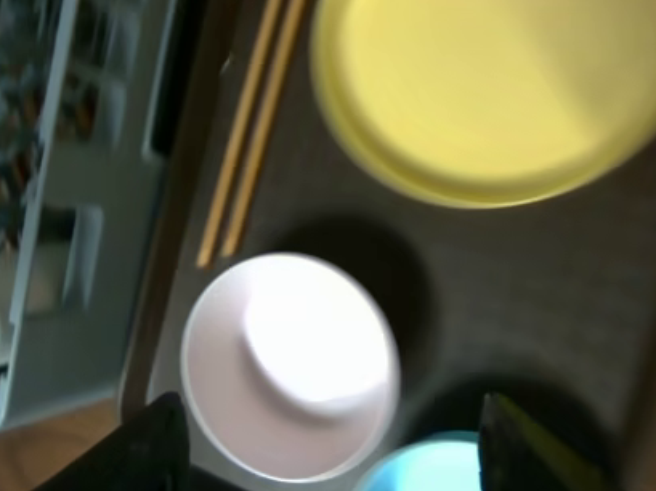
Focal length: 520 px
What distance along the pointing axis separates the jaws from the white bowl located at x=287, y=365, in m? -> I'd say 0.186 metres.
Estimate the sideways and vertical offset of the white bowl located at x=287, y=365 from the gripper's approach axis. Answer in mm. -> The in-plane displacement from the gripper axis to the white bowl located at x=287, y=365 amounts to 25 millimetres to the left and 124 millimetres down.
